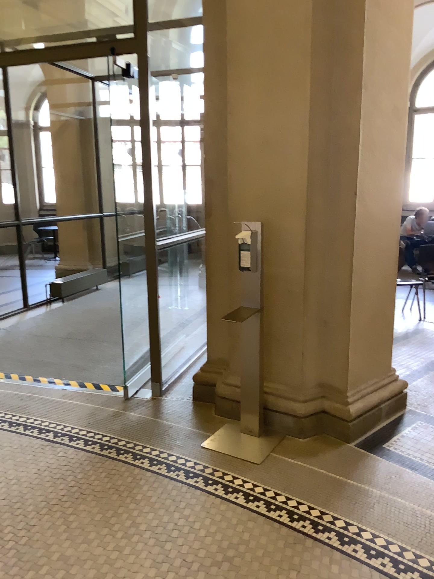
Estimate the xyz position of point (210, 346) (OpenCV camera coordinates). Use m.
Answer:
(-0.06, 0.43, 3.59)

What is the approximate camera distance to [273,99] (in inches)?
110

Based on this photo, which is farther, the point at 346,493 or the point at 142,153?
the point at 142,153

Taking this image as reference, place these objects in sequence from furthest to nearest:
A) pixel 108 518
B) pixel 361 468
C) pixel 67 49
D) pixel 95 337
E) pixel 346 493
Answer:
pixel 95 337 → pixel 67 49 → pixel 361 468 → pixel 346 493 → pixel 108 518

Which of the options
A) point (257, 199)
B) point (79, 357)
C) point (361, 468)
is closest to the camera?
point (361, 468)

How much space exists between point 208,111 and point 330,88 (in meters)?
0.87

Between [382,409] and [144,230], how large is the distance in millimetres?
2045

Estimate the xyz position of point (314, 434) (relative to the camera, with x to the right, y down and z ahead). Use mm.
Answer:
(600, 913, 2998)

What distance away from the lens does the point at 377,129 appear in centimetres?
285

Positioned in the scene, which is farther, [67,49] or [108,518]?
[67,49]

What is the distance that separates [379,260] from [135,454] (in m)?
1.94

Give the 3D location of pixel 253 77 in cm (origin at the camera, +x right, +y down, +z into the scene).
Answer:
(21, -125, 285)

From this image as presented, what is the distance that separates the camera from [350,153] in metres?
2.75

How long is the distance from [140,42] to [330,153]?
4.74 feet

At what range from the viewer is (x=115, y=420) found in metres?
3.24

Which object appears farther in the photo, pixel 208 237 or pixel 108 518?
pixel 208 237

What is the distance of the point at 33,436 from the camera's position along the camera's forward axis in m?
3.05

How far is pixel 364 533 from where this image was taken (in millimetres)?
2162

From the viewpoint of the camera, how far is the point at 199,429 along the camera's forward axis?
3.10 m

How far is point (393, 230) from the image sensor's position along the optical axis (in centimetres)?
319

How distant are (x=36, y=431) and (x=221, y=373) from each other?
50.6 inches

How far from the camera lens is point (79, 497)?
7.98 feet

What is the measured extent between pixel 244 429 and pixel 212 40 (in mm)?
2502
